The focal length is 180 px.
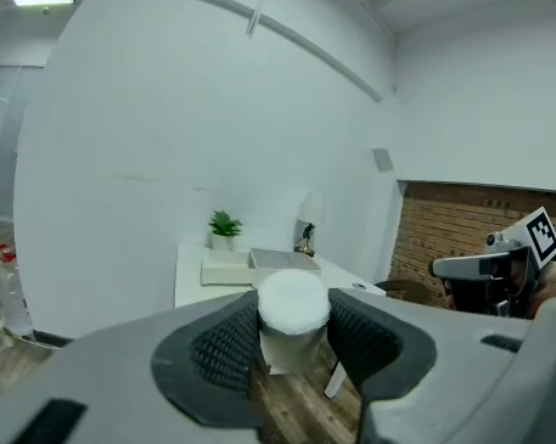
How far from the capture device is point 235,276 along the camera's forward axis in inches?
23.86

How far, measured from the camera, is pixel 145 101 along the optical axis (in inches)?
24.90

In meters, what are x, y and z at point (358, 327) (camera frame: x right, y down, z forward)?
(0.040, 0.055, 0.083)

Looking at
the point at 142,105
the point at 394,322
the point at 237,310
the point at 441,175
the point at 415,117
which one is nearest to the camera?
the point at 394,322

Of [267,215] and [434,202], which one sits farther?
[434,202]

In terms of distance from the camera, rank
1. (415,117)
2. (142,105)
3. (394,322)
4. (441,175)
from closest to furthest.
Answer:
(394,322) < (142,105) < (441,175) < (415,117)

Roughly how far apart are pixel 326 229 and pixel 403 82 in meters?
1.595

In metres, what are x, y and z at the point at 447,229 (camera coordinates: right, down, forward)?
(1.297, 0.089, 1.104)

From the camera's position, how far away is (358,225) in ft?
4.821

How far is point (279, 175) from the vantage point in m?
1.035

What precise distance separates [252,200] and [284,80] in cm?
73.9

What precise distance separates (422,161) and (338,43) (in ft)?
3.679

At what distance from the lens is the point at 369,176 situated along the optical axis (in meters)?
1.414

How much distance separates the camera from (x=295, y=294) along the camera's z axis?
111 millimetres

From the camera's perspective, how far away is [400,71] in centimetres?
121.7

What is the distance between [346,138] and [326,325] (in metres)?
1.379

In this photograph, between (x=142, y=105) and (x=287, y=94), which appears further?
(x=287, y=94)

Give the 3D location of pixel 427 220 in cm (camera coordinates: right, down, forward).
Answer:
(122.7, 1.6, 124.9)

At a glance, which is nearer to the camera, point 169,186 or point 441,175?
point 169,186

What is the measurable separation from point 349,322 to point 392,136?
5.451 feet

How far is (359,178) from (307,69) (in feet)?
2.936

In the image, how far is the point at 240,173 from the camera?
927 mm

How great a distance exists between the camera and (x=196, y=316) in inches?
3.04
